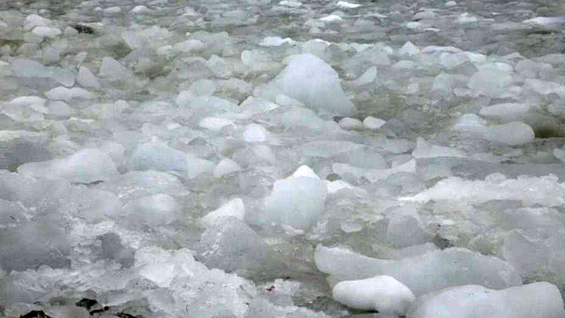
Physically, the white ice floe at pixel (374, 295) is about 36 cm in length.
The estimate for the length of the ice chunk at pixel (420, 269) is 91 cm.
